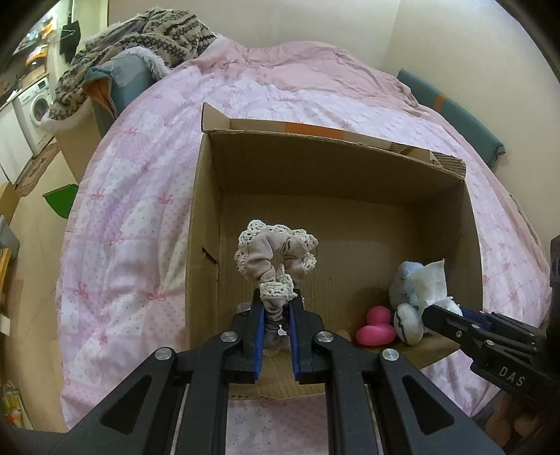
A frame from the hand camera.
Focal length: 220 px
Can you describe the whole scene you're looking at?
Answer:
I'm looking down into a cardboard box on a surface covered with pale pink fabric, with black gripper parts at the bottom and right of my view. A ruffled beige fabric item is near the middle, and a bright pink object and some grey and white items are in the right side of the box. In the background there's a patterned cloth draped over something at the upper left, with a white appliance beyond it.
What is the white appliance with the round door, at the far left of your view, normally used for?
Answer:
Washing clothes
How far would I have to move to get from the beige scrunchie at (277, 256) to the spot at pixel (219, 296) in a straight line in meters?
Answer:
It comes to 0.119 m.
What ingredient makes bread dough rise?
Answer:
Yeast
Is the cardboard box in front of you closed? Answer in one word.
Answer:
No
